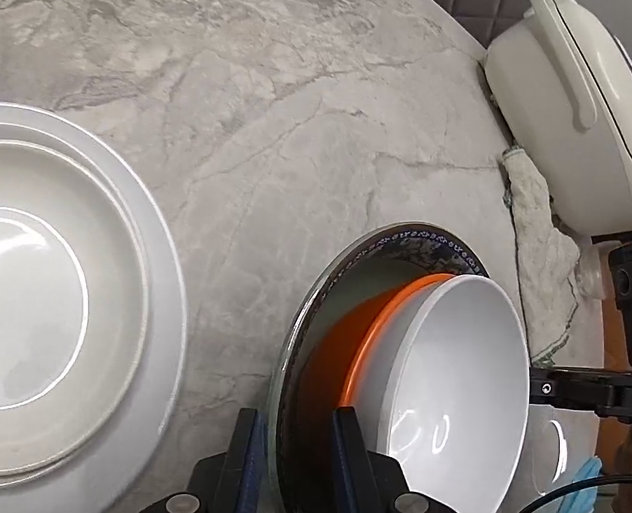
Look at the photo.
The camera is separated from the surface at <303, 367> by 0.14 meters.
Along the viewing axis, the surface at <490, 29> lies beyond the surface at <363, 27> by 0.33 meters.
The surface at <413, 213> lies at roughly 0.37 meters from the camera.
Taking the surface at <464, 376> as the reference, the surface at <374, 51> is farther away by 0.24 meters.
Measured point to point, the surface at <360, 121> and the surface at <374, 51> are 0.11 meters apart.
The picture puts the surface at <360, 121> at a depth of 0.37 meters.
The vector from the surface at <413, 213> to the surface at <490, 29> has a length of 0.64 meters.
